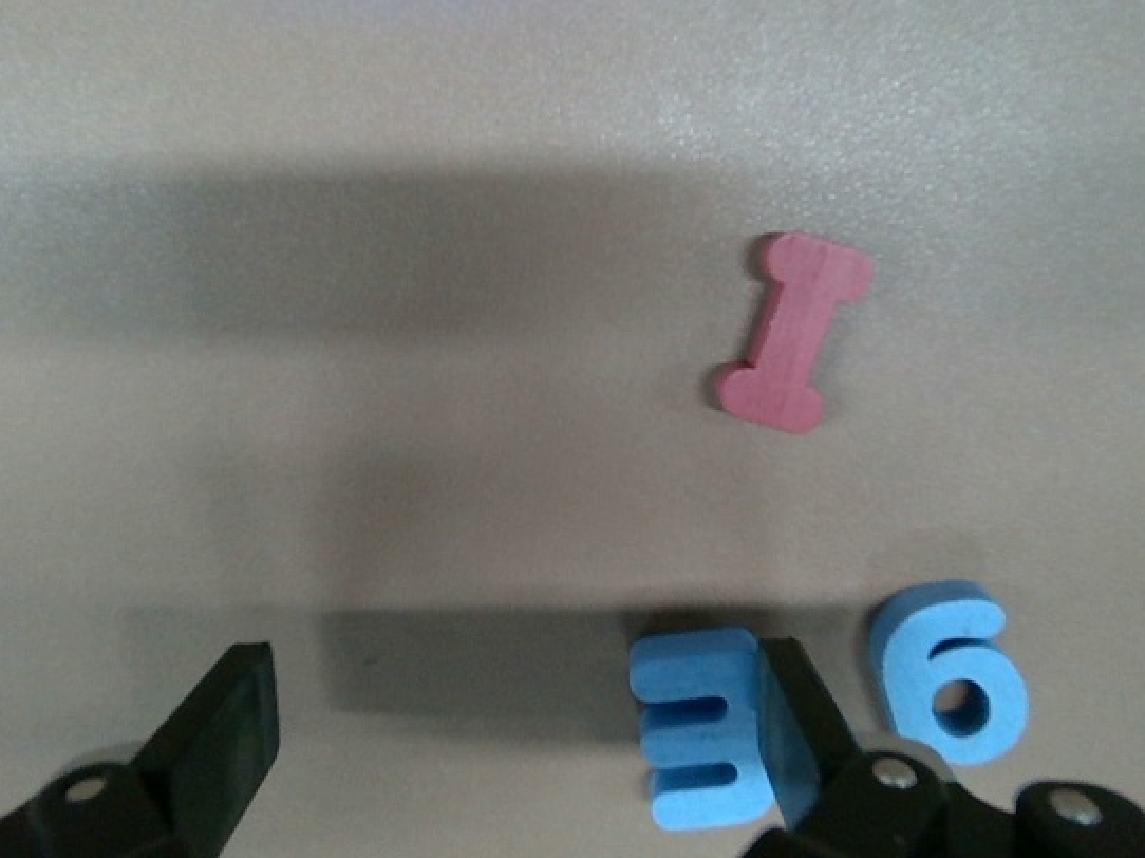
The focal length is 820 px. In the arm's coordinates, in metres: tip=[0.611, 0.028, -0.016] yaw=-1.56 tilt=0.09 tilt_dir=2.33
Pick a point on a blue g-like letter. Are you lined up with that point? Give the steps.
Blue g-like letter: pixel (947, 670)
Spot straight below the gripper: (516, 651)
Error right in the picture ≈ 0.077 m
Error up in the picture ≈ 0.007 m (measured parallel to the ground, though from here the point appears below the landing spot)
Picture right, in the arm's axes = (cos(yaw), sin(yaw)) = (cos(-1.56), sin(-1.56)) = (0.011, -1.000)
Picture up, in the arm's axes = (-sin(yaw), cos(yaw)) = (1.000, 0.011)
Move = error right · picture right + error up · picture up = 0.077 · (0.011, -1.000) + 0.007 · (1.000, 0.011) = (0.008, -0.077) m
Target = tip + move = (0.611, 0.028) + (0.008, -0.077) = (0.619, -0.049) m
Distance to move = √(0.008² + (-0.077)²) = 0.077 m
Lined up (within 0.02 m)? 0.077 ≥ 0.02, so no
